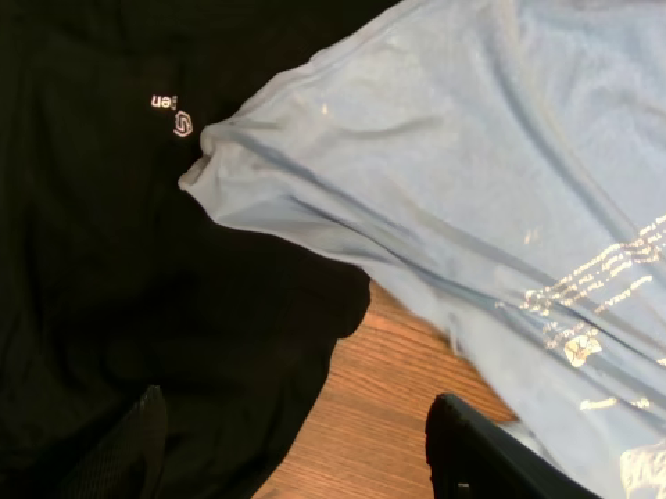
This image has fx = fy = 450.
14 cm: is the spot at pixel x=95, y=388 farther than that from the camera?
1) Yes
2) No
1
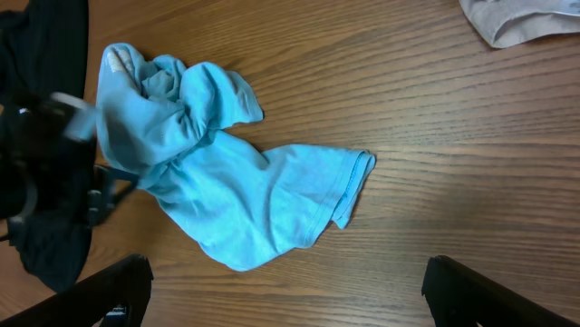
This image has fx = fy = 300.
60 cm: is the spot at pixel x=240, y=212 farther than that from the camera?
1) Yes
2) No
2
